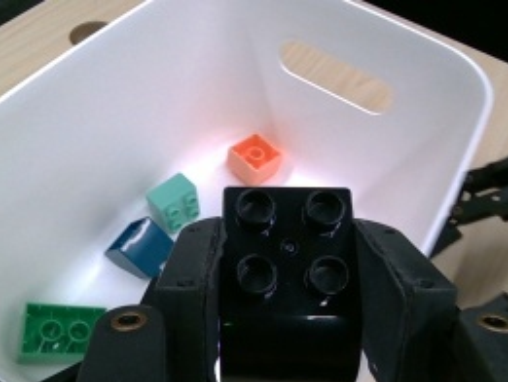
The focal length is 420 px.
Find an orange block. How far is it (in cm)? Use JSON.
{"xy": [254, 158], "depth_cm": 33.1}
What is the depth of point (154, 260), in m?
0.288
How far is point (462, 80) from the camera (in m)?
0.226
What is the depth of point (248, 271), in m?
0.091
